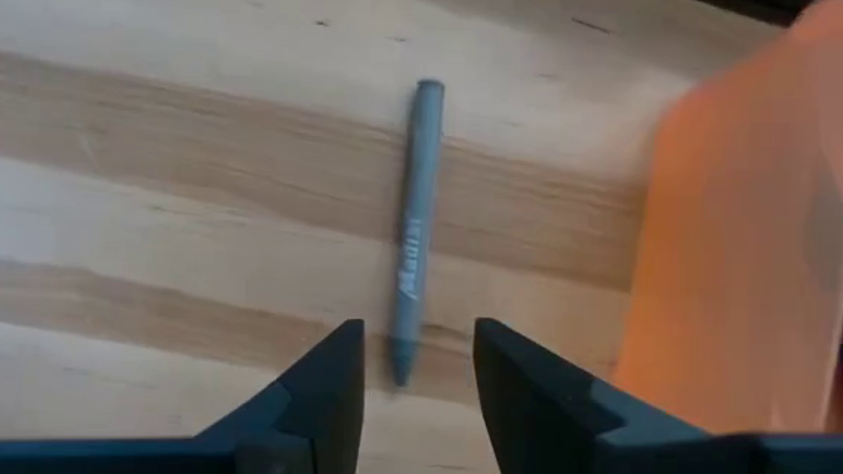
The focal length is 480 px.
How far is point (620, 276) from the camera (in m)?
0.150
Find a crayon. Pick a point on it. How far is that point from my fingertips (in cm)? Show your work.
Where the fingertips would meet: at (427, 337), depth ≈ 10.9 cm
Crayon: at (412, 225), depth ≈ 14.0 cm
Ahead = object depth - fingertip depth = 14.0 - 10.9 = 3.1 cm
Right of the fingertips ≈ -0.1 cm
Down from the fingertips ≈ -2.7 cm
Straight-line distance = sqrt(ahead^2 + right^2 + down^2) = sqrt(3.1^2 + (-0.1)^2 + (-2.7)^2) = 4.1 cm
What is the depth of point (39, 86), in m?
0.128
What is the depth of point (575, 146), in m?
0.147
